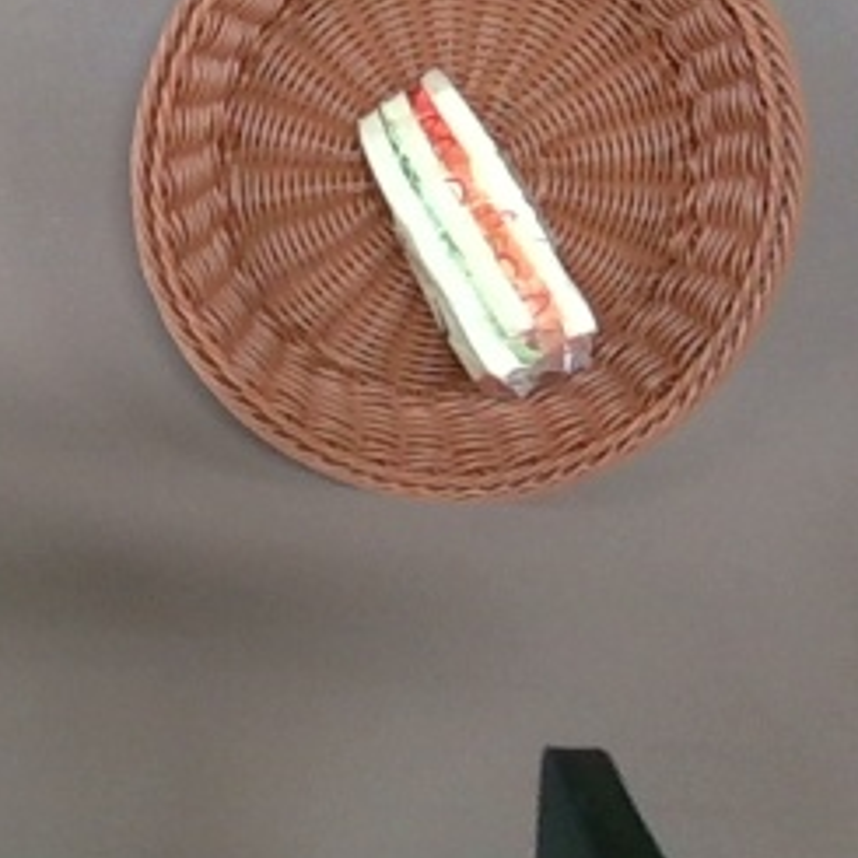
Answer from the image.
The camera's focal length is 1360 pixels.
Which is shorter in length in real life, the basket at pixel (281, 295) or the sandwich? the sandwich
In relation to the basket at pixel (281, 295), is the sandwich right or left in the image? right
